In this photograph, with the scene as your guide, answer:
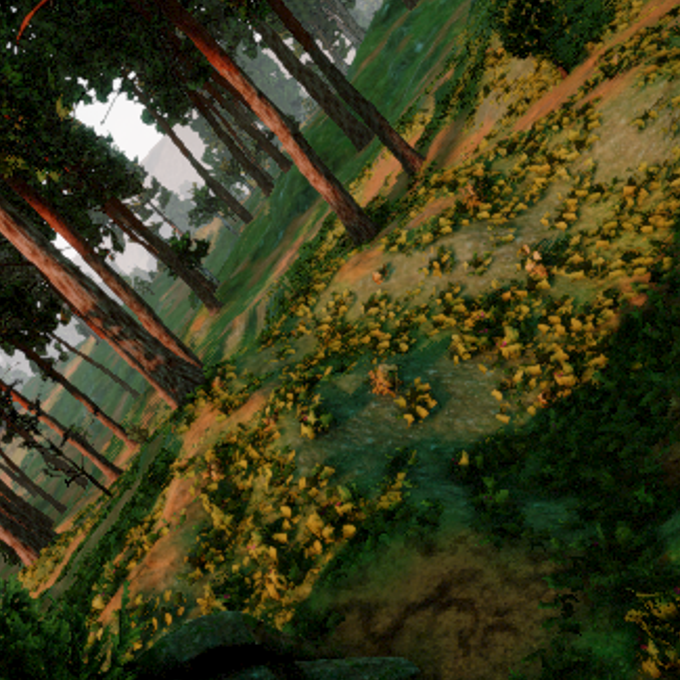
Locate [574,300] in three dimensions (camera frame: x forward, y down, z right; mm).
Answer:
(13819, -727, 4547)

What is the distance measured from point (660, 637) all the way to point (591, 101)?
13.3 meters

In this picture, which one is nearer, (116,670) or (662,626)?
(116,670)

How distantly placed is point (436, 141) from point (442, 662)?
76.0 ft

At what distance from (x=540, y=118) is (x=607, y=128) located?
4770mm

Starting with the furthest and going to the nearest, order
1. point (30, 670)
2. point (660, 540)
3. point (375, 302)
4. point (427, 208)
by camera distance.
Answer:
point (427, 208) > point (375, 302) > point (660, 540) > point (30, 670)

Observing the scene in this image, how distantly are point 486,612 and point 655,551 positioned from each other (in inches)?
82.1

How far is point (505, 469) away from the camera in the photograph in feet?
37.7

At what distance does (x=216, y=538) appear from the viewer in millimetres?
12166

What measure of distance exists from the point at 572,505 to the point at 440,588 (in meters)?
2.34

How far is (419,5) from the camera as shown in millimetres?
50786

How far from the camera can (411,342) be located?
570 inches

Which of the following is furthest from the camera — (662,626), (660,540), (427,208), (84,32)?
(84,32)

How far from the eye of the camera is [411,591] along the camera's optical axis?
921 centimetres

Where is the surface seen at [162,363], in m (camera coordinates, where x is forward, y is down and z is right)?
(16.60, 0.62, -4.55)

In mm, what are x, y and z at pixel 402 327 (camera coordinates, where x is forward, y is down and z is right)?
(15078, -227, 1324)

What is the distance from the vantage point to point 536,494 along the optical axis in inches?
417

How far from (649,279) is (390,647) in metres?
8.29

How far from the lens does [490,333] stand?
540 inches

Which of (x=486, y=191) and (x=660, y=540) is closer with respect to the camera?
(x=660, y=540)

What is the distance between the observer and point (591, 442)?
35.8 feet

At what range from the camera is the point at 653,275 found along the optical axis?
13.0m

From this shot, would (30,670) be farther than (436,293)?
No
